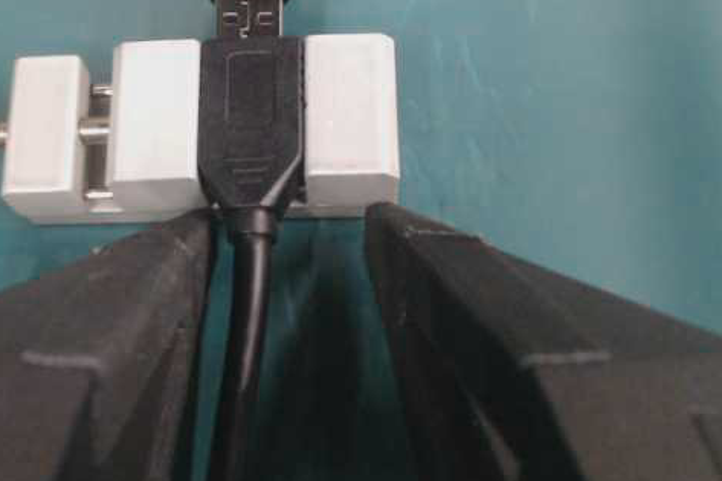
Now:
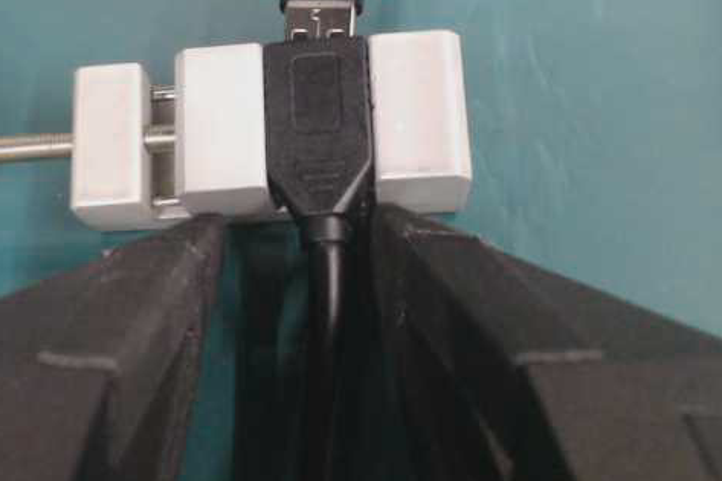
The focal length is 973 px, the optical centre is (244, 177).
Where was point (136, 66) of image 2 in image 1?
[75, 58]
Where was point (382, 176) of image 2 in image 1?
[311, 171]
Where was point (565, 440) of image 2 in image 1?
on the gripper
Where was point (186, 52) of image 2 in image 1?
[125, 46]
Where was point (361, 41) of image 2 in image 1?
[297, 42]
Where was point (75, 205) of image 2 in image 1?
[6, 192]
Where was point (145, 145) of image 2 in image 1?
[80, 137]
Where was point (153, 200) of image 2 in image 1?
[86, 192]
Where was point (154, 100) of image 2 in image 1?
[94, 94]
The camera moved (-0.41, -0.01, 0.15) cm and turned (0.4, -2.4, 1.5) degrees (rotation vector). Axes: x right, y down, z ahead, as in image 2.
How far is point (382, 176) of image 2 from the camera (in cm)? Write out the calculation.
Same point in image 1: (311, 171)
Lens distortion: small
With the camera's turn undone = (311, 171) rotated by (-0.4, 2.4, -1.5) degrees = (352, 175)
Disparity in x = 352 − 382 = -30 px
Pixels from centre = 352 − 244 = 108 px
Depth = (focal length × move right − pixels from centre × move ahead) / disparity = (973 × (-0.41) − 108 × 0.15) / (-30) = (-398.93 − 16.2) / (-30) = -415.13 / (-30) = 13.8 cm
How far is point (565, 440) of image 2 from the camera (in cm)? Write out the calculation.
Same point in image 1: it moves with the camera, so can't triangulate
Depth ≈ 6.8 cm
